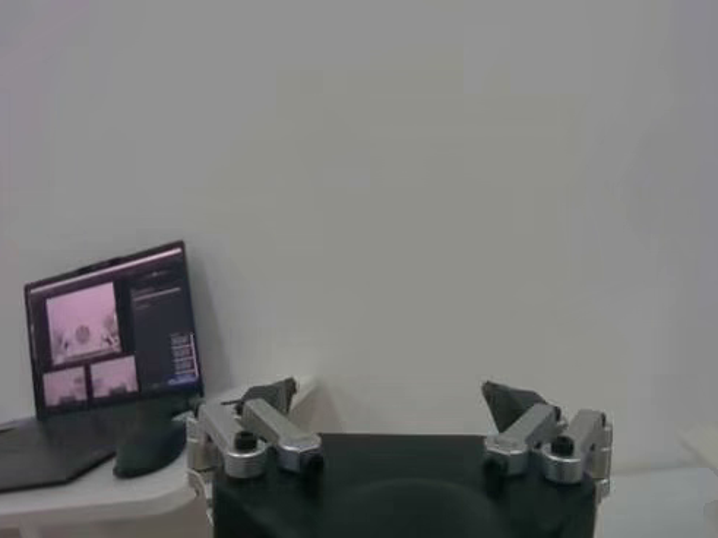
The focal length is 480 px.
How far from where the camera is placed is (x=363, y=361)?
73.3 cm

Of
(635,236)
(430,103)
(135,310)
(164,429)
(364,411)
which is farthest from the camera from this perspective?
(135,310)

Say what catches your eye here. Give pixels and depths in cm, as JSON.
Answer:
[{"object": "laptop", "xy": [107, 344], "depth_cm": 83.4}]

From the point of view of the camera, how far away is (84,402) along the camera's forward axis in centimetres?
84.7

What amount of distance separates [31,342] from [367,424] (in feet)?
2.114

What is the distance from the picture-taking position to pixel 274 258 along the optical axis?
767 mm

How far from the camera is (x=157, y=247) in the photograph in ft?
2.635

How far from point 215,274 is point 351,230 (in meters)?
0.248

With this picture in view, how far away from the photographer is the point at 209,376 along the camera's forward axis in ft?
2.682

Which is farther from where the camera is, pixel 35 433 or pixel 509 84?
pixel 35 433

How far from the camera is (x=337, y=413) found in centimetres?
75.1

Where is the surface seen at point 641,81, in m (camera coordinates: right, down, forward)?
(0.359, -0.238, 0.597)

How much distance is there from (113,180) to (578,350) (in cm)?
80.4

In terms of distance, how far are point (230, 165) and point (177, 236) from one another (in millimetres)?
153

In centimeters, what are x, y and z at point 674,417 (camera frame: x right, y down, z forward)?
(41.0, 19.2, 60.6)

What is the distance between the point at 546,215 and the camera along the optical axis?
641 mm

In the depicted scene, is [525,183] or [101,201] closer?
[525,183]

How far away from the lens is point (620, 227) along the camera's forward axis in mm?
613
